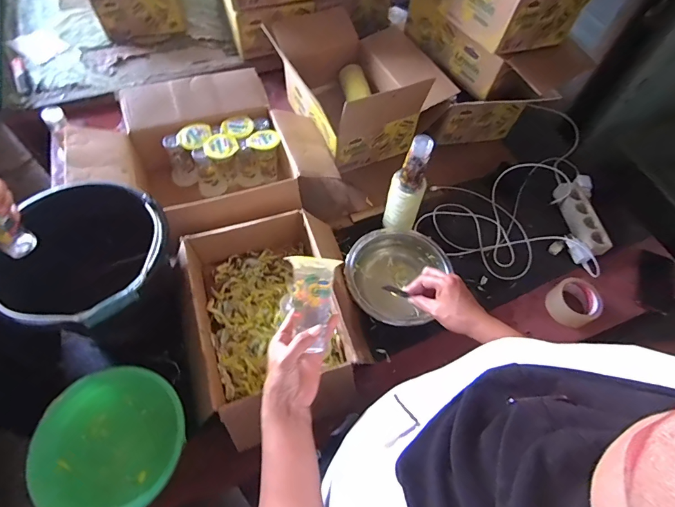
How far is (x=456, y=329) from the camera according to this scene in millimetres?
557

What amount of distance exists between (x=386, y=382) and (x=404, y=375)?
41 millimetres

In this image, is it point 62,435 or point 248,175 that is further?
point 248,175

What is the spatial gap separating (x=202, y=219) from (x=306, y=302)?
43.3 cm

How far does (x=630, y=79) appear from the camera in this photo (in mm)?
1071

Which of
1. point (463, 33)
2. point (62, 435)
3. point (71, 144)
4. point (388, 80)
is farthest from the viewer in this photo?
point (388, 80)

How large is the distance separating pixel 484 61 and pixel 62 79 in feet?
3.813

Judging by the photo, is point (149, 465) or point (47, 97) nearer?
point (149, 465)

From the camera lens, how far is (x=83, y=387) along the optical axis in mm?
661

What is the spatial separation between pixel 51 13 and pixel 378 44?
103.8 cm

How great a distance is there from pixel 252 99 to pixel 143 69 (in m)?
0.411

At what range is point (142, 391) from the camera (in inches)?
27.25

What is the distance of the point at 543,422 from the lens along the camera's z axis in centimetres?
24.7

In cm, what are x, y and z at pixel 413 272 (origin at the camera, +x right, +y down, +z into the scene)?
(17.3, 4.4, 87.9)

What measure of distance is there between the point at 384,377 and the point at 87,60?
4.006 ft

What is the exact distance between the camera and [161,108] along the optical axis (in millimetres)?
906

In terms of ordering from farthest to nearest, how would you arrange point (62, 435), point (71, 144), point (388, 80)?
1. point (388, 80)
2. point (71, 144)
3. point (62, 435)

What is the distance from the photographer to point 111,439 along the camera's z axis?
651mm

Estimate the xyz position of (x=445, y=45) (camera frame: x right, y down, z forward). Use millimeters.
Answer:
(285, -548, 1013)

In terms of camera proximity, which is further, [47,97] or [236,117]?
[47,97]

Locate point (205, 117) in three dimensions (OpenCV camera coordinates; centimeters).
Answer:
(-32.5, -33.3, 94.1)

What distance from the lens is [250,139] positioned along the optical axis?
90.2cm

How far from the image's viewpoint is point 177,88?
912 mm
